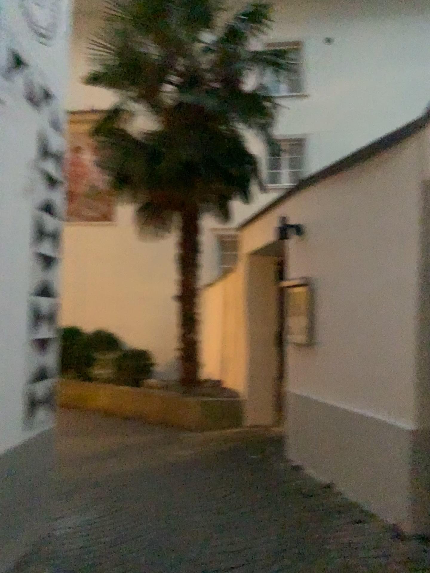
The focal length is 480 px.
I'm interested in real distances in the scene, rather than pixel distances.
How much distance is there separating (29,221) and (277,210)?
2672 millimetres

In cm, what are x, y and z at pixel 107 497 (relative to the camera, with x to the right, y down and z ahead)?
(-79, 160, 353)

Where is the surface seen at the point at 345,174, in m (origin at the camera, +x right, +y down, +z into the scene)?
(1.01, -0.82, 3.72)

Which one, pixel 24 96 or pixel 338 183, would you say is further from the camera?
pixel 338 183

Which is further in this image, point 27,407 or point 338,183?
point 338,183

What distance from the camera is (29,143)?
272 cm

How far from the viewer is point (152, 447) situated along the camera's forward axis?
4.97 meters

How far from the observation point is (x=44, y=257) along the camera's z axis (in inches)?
125

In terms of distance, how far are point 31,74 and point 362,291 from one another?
8.30 feet

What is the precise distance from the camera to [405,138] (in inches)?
120

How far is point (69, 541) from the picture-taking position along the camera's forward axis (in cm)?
278

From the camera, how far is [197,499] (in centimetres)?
348

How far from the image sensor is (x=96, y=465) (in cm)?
434

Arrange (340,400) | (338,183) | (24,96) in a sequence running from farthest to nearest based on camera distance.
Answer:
(338,183) → (340,400) → (24,96)

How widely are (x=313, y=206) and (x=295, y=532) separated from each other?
99.4 inches

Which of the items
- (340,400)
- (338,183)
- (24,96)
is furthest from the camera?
(338,183)

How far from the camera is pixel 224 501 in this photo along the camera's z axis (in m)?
3.41

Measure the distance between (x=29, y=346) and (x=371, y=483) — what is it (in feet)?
7.49

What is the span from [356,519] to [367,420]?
0.61 meters

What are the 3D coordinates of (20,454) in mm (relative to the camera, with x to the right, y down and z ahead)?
(-1119, 1005, 2764)

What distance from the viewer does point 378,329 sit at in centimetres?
317

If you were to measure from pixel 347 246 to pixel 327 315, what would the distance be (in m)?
0.58
